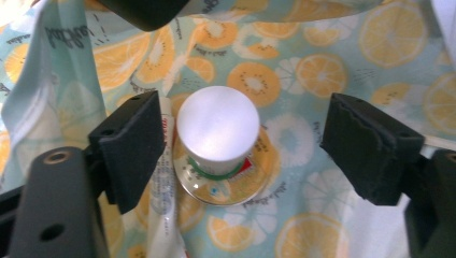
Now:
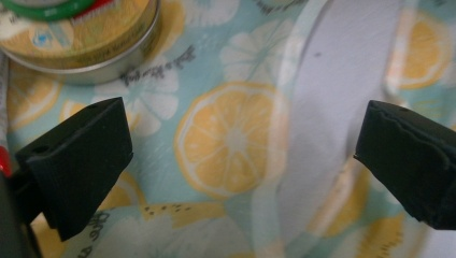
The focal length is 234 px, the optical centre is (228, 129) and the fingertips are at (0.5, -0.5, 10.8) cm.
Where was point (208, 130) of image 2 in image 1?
[296, 243]
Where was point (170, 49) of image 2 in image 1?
[272, 185]
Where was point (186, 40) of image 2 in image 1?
[281, 177]
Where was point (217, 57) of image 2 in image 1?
[300, 191]
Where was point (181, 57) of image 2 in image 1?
[277, 189]
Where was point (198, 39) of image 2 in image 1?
[287, 176]
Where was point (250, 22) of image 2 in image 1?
[320, 165]
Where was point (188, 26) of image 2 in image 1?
[282, 167]
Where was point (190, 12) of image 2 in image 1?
[284, 157]
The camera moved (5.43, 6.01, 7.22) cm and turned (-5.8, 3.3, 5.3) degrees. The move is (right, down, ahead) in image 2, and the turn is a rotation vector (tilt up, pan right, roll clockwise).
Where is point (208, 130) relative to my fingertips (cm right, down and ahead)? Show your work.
Match in image 1: (296, 243)
Lens distortion: small
Without the rotation = (296, 243) rotated by (5.8, -3.3, -5.3) degrees = (288, 208)
Shift in x = 288 - 208 = 80 px
Pixels from centre = 288 - 228 = 60 px
Depth = (focal length * move right - pixels from centre * move ahead) / shift = (234 * 5.43 - 60 * 7.22) / 80 = (1270.62 - 433.2) / 80 = 837.42 / 80 = 10.5 cm
Right of the camera = (x - centre x) * depth / focal length = (208 - 228) * 10.5 / 234 = -0.9 cm
Down from the camera = (y - centre y) * depth / focal length = (130 - 129) * 10.5 / 234 = 0.0 cm
From the fingertips = (right, down, depth) - fingertips = (-0.9, 0.0, 10.5) - (0.5, -0.5, 10.8) = (-1.4, 0.5, -0.3) cm
Is that point where the fingertips would close? yes
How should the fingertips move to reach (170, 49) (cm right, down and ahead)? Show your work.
Match in image 1: (272, 185)
Lens distortion: small
Without the rotation = (272, 185) rotated by (5.8, -3.3, -5.3) degrees = (261, 157)
Shift in y = 157 - 49 = 108 px
Pixels from centre = 157 - 129 = 28 px
Depth = (focal length * move down - pixels from centre * move ahead) / shift = (234 * 6.01 - 28 * 7.22) / 108 = (1406.34 - 202.16) / 108 = 1204.18 / 108 = 11.1 cm
Right of the camera = (x - centre x) * depth / focal length = (170 - 228) * 11.1 / 234 = -2.8 cm
Down from the camera = (y - centre y) * depth / focal length = (49 - 129) * 11.1 / 234 = -3.8 cm
From the fingertips = (right, down, depth) - fingertips = (-2.8, -3.8, 11.1) - (0.5, -0.5, 10.8) = (-3.3, -3.3, 0.3) cm
Is that point where the fingertips would close? no
